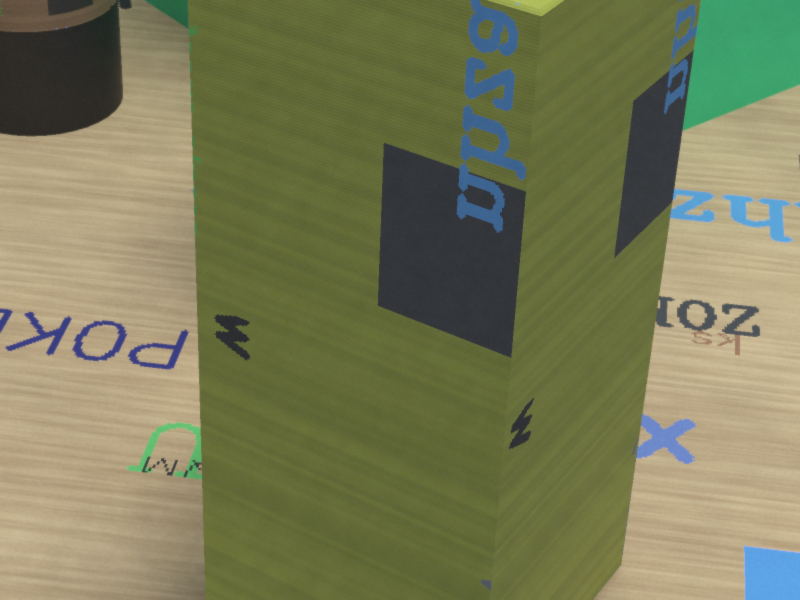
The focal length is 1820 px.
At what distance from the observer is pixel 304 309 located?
377 millimetres

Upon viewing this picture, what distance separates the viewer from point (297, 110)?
352 mm

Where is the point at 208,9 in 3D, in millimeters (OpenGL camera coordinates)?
(-37, 56, -353)

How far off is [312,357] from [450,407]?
0.034 m

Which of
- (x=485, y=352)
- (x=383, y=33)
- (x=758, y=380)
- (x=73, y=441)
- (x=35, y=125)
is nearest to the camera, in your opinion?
(x=383, y=33)

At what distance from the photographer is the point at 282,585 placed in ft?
1.390

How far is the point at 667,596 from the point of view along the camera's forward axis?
45.5cm

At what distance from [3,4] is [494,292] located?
318 mm

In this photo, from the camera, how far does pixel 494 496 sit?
14.64 inches

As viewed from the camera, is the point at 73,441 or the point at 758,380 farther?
the point at 758,380

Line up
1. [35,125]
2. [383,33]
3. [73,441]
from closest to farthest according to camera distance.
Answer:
[383,33] < [73,441] < [35,125]

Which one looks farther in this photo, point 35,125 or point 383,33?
point 35,125

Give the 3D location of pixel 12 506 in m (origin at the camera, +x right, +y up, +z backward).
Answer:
(-0.101, -0.054, -0.474)

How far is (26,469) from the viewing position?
19.16 inches

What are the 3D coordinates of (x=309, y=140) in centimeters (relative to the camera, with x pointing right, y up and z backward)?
(-1.8, 3.1, -35.4)

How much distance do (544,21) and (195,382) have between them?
0.773 feet

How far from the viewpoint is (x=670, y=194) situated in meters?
0.400

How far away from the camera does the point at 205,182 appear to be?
0.376m

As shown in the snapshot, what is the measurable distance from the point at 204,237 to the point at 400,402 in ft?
0.178

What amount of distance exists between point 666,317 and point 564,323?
0.636 feet

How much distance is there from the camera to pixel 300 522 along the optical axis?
0.409 meters

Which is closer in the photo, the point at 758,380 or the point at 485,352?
the point at 485,352

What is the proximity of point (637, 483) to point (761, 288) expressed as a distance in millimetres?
110
